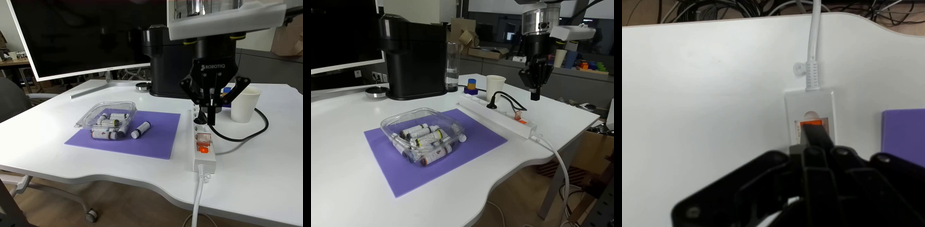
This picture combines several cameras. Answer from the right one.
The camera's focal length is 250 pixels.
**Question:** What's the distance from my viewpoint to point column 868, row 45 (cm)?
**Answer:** 26.9 centimeters

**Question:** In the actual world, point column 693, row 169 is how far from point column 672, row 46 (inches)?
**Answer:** 5.7 inches

